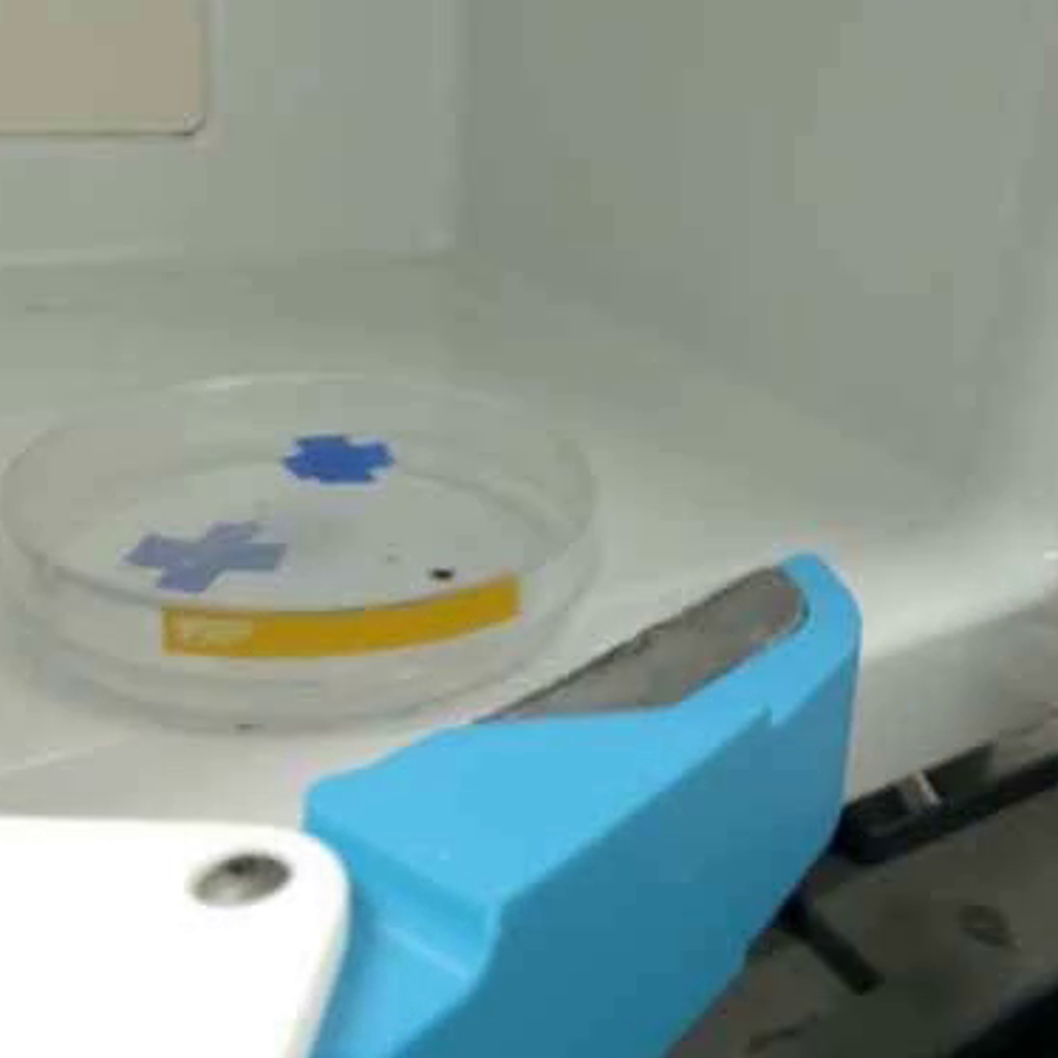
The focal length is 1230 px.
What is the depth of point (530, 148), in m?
0.38
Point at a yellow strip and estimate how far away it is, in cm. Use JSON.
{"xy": [261, 635], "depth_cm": 16.4}
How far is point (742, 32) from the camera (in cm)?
29.9
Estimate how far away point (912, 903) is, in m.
0.23
